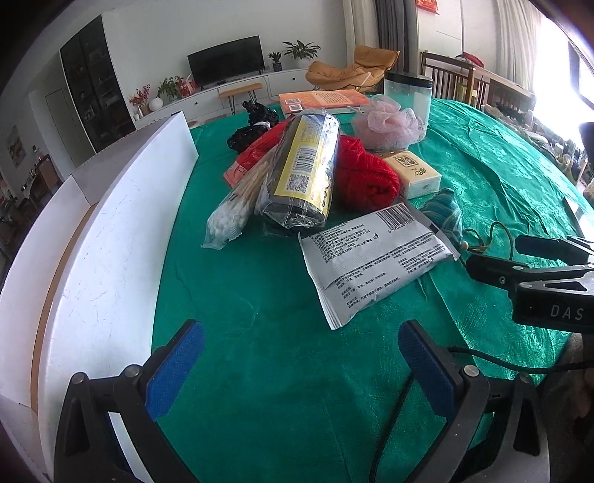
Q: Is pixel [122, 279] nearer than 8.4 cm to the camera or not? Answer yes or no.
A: No.
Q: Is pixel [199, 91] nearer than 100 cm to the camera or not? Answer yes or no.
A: No.
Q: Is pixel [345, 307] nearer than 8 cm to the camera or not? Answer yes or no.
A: No.
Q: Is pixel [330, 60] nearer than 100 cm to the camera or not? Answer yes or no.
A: No.
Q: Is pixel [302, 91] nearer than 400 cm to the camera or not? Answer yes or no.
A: Yes.
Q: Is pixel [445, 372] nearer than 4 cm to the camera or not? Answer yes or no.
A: No.
